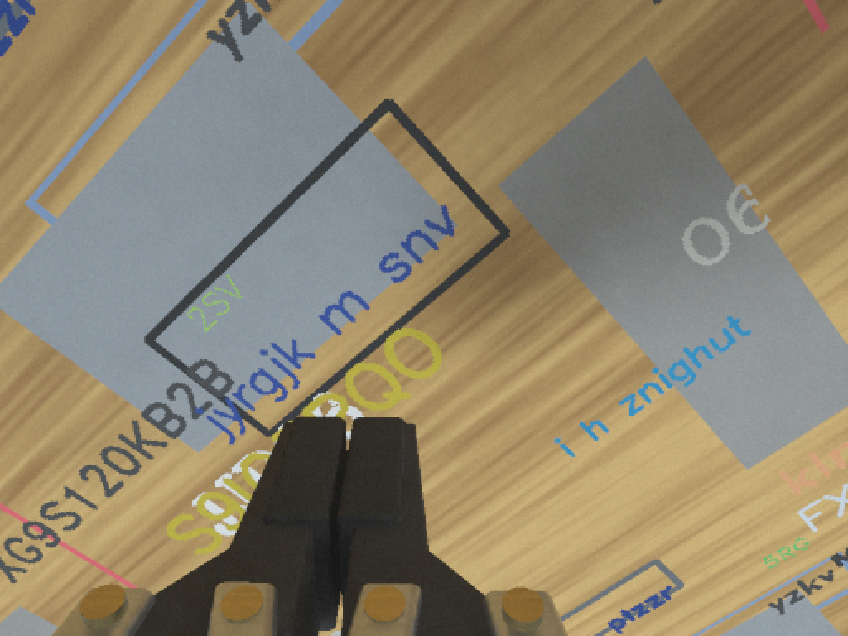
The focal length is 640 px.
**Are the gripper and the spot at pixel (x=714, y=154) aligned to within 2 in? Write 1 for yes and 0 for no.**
0

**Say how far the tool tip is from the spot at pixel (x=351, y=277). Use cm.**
4.2 cm.

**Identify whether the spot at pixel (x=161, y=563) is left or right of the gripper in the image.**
Left.

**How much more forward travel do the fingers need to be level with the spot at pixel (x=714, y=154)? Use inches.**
1.6 in.

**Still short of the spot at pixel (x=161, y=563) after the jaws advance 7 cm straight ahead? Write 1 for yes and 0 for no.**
0

